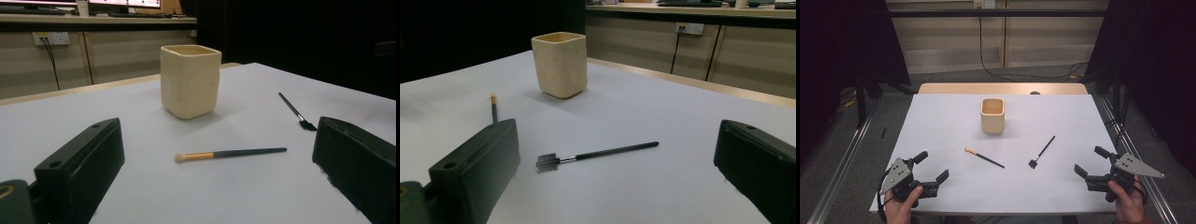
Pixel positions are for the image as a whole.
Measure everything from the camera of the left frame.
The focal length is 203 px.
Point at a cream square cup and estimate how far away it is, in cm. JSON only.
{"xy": [189, 80], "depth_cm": 30.4}
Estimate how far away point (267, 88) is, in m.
0.510
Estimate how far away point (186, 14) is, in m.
2.089
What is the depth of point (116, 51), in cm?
146.4
